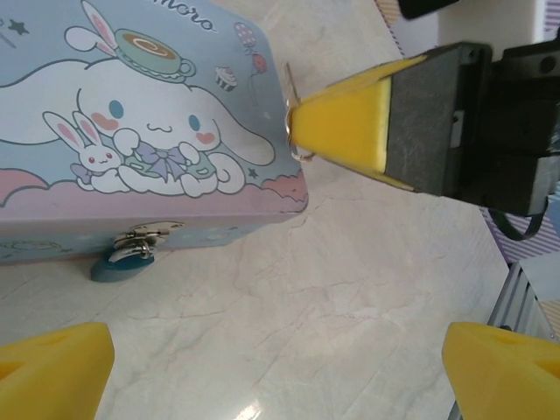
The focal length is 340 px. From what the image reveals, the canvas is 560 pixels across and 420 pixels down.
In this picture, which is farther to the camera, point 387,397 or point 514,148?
point 387,397

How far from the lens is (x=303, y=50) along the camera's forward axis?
40.1 cm

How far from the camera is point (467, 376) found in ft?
0.273

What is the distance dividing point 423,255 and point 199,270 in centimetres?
30.5

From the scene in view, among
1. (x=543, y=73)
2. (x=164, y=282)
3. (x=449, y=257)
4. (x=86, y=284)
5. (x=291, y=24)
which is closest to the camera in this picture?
(x=543, y=73)

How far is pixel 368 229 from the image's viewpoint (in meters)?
0.360

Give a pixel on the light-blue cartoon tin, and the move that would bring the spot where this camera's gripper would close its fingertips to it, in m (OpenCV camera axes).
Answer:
(132, 131), offset (-0.058, -0.067, 0.045)

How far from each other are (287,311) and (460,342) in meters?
0.177

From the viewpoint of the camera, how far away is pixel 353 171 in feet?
0.474

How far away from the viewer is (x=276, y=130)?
0.643 ft

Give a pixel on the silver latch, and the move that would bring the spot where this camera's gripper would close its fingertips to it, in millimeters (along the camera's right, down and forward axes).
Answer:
(144,234), offset (-57, -25, 55)

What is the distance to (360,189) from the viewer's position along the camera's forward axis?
1.231 ft

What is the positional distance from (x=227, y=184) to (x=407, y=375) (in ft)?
0.887

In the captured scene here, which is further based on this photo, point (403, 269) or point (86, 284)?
point (403, 269)

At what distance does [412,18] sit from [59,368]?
20.1 cm

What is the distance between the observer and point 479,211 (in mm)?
607

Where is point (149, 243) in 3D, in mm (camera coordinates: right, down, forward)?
(-59, 15, 161)

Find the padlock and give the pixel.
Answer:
(121, 263)

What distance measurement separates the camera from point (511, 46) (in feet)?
0.479

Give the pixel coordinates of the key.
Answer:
[293,98]

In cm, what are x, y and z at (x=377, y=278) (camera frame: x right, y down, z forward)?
(10.1, 6.7, 33.9)
